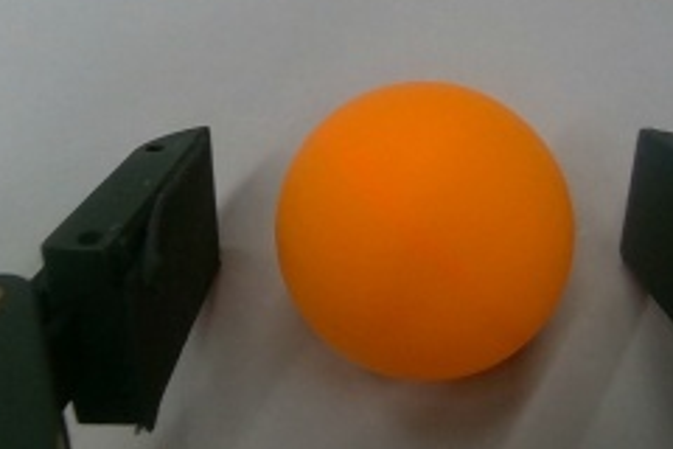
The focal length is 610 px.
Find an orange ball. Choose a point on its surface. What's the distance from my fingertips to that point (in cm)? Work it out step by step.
Where the fingertips would meet: at (413, 171), depth: about 11.2 cm
Orange ball: at (424, 231), depth: about 6.9 cm
Forward = object depth - fingertip depth = 6.9 - 11.2 = -4.3 cm
Right of the fingertips: about -0.2 cm
Down from the fingertips: about 0.6 cm
Total distance = sqrt(forward^2 + right^2 + down^2) = sqrt((-4.3)^2 + (-0.2)^2 + 0.6^2) = 4.3 cm
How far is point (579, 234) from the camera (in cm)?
10.7
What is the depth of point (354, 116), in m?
0.079
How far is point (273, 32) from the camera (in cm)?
12.9
